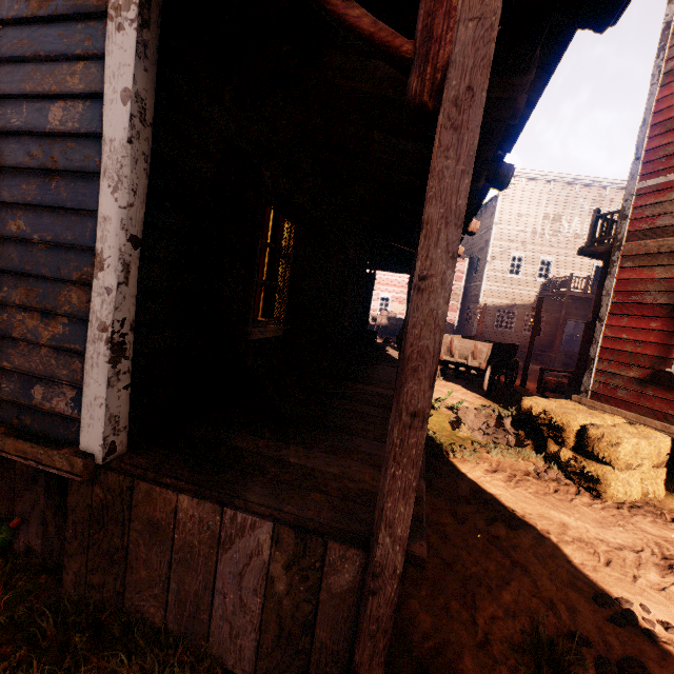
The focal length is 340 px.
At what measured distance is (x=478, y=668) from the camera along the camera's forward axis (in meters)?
2.17

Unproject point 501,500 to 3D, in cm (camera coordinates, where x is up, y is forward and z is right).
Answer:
(-209, 430, 210)

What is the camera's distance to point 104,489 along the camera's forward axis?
2.09 metres

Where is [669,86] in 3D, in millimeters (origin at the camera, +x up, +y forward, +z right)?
(4294, 5785, 5704)

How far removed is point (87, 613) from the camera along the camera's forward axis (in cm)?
216

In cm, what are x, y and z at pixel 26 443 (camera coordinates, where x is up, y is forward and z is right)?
(-67, 210, -193)

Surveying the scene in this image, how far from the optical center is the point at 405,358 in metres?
1.45

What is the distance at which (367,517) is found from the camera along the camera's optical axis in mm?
1919

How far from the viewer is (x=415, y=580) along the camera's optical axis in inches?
111

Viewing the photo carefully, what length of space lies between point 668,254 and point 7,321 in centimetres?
840

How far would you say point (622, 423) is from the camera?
5.36m

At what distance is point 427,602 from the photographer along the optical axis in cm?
261

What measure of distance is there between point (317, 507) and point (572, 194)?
94.7 feet

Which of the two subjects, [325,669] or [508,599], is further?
[508,599]

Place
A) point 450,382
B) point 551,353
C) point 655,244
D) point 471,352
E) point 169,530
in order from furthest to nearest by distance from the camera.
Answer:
point 551,353 → point 450,382 → point 471,352 → point 655,244 → point 169,530

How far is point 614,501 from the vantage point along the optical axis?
4691 millimetres

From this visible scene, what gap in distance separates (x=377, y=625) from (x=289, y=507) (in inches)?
27.0

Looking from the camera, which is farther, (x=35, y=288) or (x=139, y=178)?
(x=35, y=288)

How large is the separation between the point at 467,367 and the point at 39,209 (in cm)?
1064

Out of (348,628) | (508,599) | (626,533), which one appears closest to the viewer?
(348,628)

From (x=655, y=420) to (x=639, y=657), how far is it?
4.34 m

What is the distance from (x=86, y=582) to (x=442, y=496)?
11.8ft

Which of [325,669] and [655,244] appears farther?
[655,244]
